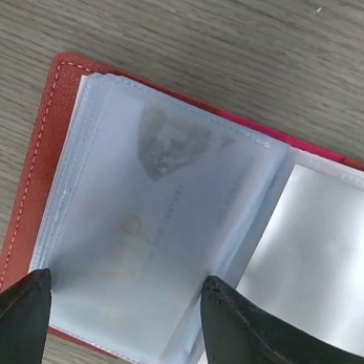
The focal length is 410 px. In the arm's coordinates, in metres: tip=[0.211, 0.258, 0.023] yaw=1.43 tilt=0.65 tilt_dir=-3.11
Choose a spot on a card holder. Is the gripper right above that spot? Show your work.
Card holder: at (151, 225)
Going straight down, the gripper lands at: (124, 282)
Gap right in the image ≈ 0.009 m
Gap up in the image ≈ 0.022 m
Image right, in the arm's axes = (cos(yaw), sin(yaw)) = (cos(1.43), sin(1.43)) = (0.140, 0.990)
Image up, in the arm's axes = (-sin(yaw), cos(yaw)) = (-0.990, 0.140)
Move = gap right × image right + gap up × image up = 0.009 × (0.140, 0.990) + 0.022 × (-0.990, 0.140) = (-0.021, 0.012) m
Goal = tip + move = (0.211, 0.258) + (-0.021, 0.012) = (0.190, 0.270) m
Distance to move = √((-0.021)² + 0.012²) = 0.024 m
Lined up (within 0.02 m)? 0.024 ≥ 0.02, so no
